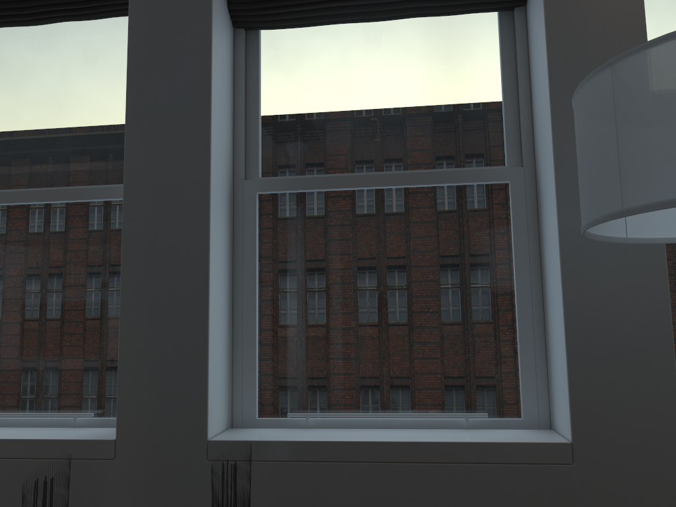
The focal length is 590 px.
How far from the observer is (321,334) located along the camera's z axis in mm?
2725

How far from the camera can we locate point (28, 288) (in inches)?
115

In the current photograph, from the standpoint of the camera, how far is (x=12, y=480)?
247cm

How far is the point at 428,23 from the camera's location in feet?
9.47

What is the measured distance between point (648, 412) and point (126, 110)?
2486 millimetres

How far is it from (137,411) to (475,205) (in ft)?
5.70

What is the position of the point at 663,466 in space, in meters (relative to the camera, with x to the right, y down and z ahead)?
(1.21, 0.79, 2.18)

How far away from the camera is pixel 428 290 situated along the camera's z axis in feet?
8.83

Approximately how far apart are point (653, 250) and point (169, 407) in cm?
204

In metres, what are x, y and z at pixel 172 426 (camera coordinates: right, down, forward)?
(-0.68, 0.72, 2.42)

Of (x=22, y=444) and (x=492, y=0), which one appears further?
(x=492, y=0)

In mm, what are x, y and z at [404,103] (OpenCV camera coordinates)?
(323, -728, 2852)

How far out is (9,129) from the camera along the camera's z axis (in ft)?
10.1

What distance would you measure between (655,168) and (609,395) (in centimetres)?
128

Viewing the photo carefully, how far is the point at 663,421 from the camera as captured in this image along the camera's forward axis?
7.21ft

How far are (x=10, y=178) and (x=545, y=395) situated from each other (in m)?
2.85

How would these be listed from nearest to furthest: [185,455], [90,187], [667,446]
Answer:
[667,446] < [185,455] < [90,187]

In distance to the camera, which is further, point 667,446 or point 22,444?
point 22,444

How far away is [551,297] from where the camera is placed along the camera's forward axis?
8.10ft

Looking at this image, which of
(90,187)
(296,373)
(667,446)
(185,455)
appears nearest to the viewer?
(667,446)

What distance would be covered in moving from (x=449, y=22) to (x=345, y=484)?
2185 millimetres

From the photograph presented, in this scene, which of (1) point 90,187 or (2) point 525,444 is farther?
(1) point 90,187

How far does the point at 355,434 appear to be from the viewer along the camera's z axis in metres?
2.46
